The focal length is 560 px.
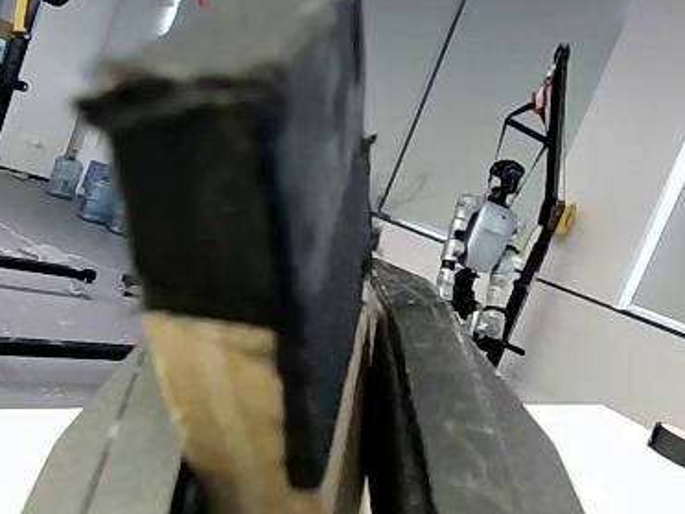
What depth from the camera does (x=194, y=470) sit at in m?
0.06

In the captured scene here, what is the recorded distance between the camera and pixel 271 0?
4.9 cm

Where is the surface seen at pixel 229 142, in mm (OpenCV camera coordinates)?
(-8, -8, 39)

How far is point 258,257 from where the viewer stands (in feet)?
0.14

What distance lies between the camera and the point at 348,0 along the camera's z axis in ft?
0.18

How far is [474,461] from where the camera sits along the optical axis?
5.5cm

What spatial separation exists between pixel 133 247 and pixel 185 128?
0.01 metres

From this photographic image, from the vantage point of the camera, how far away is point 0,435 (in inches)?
14.74

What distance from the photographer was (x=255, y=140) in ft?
0.13

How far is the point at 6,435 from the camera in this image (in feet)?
1.23

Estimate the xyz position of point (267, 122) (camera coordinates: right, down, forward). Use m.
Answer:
(-0.005, -0.010, 0.039)

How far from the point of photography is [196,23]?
0.150 feet

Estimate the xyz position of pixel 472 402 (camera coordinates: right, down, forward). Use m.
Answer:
(0.014, 0.016, 0.062)
